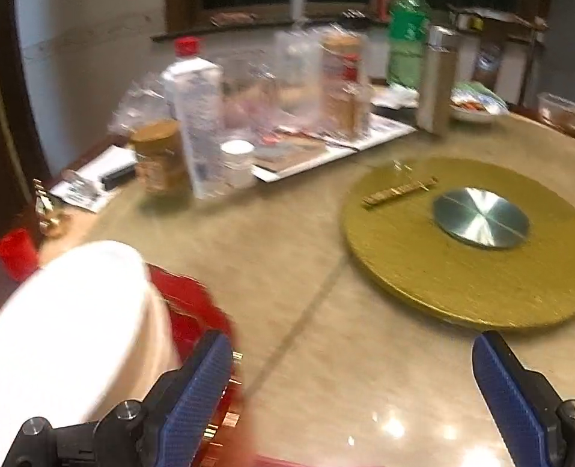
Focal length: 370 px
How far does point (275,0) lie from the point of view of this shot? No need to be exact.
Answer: Looks like 142 cm.
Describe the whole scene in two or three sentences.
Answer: A shiny beige tabletop fills most of the view, with a round gold turntable with a silver disc at its centre on the right and a white rounded object above a red, wavy-edged item on the left. Bottles, jars and clear plastic containers are gathered towards the back, including a clear bottle with a red cap and a green bottle. Two dark gripper fingers with blue sides reach in from the bottom of the slightly blurry picture.
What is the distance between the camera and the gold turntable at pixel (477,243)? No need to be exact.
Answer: Approximately 35 cm.
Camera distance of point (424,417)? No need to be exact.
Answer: Roughly 23 cm from the viewpoint.
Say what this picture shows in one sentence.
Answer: A gripper's open fingers are in front of a table with a round gold turntable, a white rounded object over something red, and a cluster of bottles and containers towards the back.
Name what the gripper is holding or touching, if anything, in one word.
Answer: Nothing
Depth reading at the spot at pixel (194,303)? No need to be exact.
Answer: It's roughly 25 cm from the lens.
